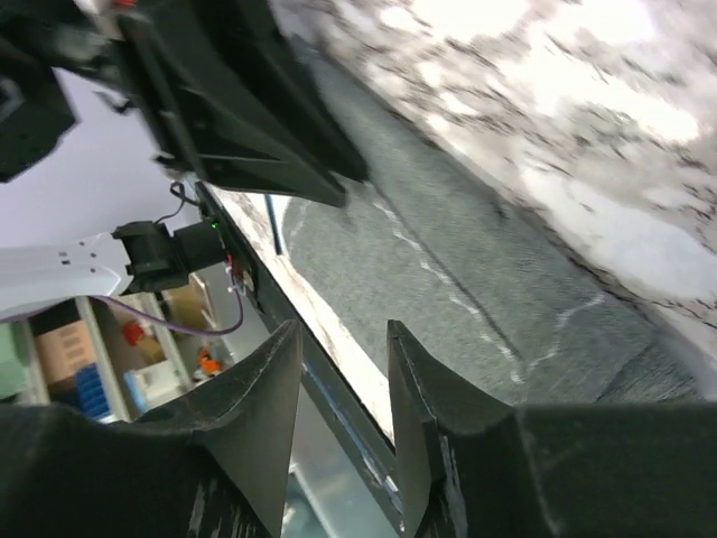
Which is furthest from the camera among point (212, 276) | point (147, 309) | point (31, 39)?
point (147, 309)

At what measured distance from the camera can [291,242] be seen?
350 millimetres

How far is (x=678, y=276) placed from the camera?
12.9 centimetres

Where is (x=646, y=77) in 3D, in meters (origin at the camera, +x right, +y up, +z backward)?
(0.076, 0.052, -0.116)

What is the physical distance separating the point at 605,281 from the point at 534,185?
0.042 metres

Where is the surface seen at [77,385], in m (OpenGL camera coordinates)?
(-1.467, -0.588, -2.250)

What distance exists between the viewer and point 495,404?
0.253 ft

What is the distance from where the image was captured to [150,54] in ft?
0.592

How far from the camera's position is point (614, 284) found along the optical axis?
147mm

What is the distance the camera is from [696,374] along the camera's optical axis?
0.135m

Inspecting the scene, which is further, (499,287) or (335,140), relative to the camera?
(335,140)

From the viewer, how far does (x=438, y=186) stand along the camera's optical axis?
20.0 cm

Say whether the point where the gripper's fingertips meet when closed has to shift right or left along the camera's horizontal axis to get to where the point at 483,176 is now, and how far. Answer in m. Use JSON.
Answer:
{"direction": "right", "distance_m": 0.056}

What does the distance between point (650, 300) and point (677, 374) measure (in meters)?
0.026

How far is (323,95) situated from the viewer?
0.233 metres

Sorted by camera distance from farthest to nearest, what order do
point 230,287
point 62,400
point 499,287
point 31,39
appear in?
point 62,400
point 230,287
point 31,39
point 499,287

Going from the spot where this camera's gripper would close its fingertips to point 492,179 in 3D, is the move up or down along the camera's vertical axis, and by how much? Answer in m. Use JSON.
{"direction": "up", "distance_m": 0.056}

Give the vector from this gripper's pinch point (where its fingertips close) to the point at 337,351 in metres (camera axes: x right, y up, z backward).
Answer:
(-0.016, -0.056, -0.266)

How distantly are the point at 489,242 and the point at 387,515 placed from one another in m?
0.393

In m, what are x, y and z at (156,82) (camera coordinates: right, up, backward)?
(-0.097, 0.089, -0.205)

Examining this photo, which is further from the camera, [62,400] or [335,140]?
[62,400]

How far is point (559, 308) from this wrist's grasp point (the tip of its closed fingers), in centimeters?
8.3

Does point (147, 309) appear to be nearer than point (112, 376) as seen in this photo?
No

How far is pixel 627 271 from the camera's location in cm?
14.2

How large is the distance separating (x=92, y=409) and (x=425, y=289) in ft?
8.122

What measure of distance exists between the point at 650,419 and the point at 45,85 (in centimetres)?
31.7

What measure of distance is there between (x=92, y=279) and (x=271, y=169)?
0.363 metres
